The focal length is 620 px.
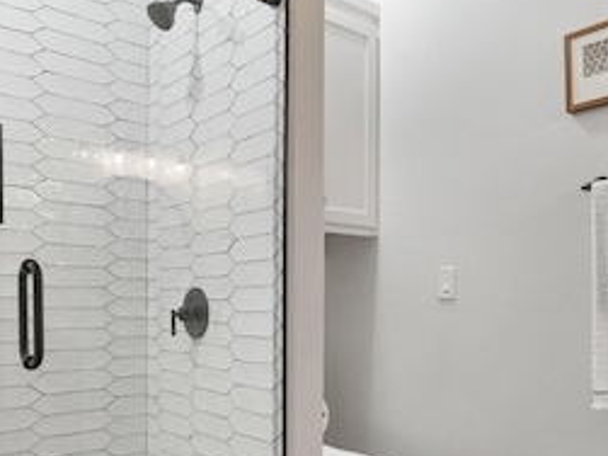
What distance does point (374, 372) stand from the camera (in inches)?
99.4

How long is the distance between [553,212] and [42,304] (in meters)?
1.54

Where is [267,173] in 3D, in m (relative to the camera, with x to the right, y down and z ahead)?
(-0.09, -0.13, 1.70)

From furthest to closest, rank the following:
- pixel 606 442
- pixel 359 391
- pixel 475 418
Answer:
pixel 359 391
pixel 475 418
pixel 606 442

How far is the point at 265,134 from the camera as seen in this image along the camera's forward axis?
1719 millimetres

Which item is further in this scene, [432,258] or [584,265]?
[432,258]

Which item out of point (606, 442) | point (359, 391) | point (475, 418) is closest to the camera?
point (606, 442)

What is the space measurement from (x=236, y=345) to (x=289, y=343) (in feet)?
0.70

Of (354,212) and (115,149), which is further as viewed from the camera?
(354,212)

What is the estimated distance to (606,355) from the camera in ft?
5.60

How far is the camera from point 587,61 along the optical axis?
191 cm

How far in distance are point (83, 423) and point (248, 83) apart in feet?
3.64

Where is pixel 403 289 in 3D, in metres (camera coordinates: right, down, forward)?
(0.41, 0.26, 2.44)

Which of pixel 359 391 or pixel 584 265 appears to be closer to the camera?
pixel 584 265

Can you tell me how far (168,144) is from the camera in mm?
1949

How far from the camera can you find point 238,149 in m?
1.80

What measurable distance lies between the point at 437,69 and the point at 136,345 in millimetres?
1479

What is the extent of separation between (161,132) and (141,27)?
1.19ft

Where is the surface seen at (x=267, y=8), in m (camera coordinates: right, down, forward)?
(-0.09, -0.57, 1.76)

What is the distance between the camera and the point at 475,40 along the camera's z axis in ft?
7.45

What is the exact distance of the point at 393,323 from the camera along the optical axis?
2466 millimetres

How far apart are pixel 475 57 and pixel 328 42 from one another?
1.86 ft

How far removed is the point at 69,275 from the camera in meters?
1.74
